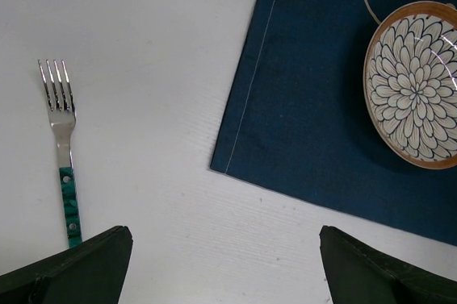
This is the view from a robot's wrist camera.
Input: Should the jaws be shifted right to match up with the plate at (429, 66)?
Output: yes
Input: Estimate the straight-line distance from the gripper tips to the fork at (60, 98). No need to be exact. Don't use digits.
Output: two hundred fifty-four millimetres
